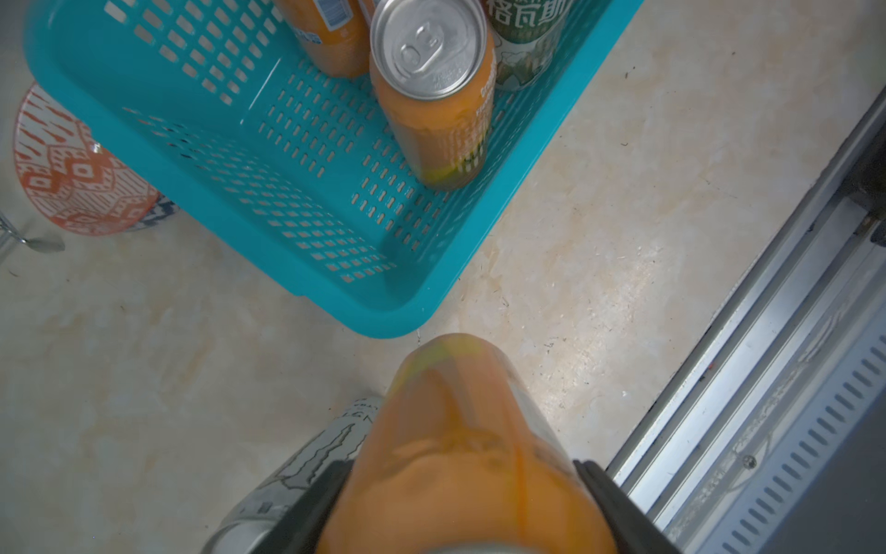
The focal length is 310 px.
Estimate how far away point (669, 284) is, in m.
0.26
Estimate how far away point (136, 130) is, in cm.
16.5
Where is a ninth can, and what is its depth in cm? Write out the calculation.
Location: (432, 64)
Edges: (377, 95), (493, 95)
Span in pixels = 493 - 377 = 116 px
Real span ~ 5.8 cm
Depth = focal length * real span / span in pixels = 310 * 5.8 / 116 = 15.5 cm
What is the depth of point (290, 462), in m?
0.16
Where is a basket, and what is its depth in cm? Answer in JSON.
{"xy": [195, 87], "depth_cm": 22.6}
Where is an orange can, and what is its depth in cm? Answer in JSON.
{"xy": [330, 29], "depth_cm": 20.6}
